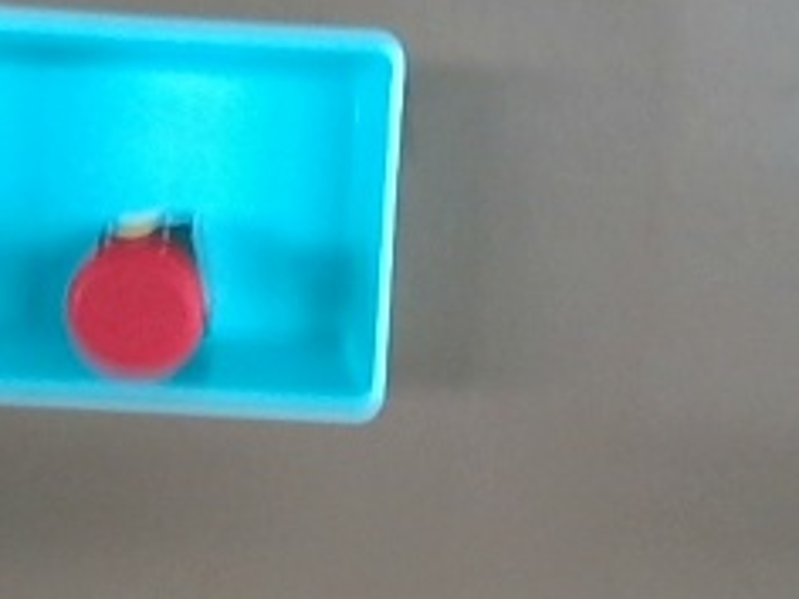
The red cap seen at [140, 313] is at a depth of 14.1 inches.
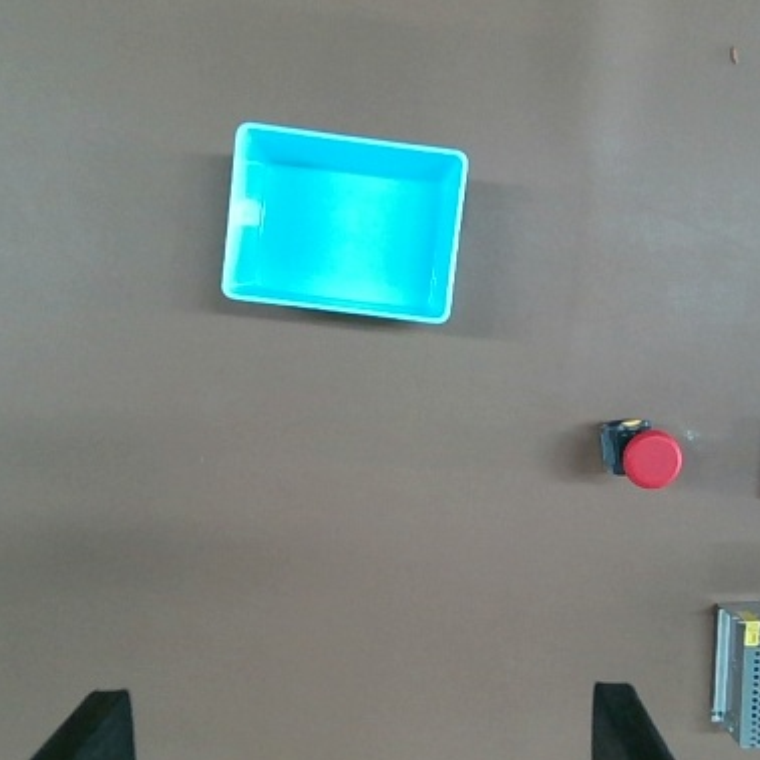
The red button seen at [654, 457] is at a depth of 19.7 inches.
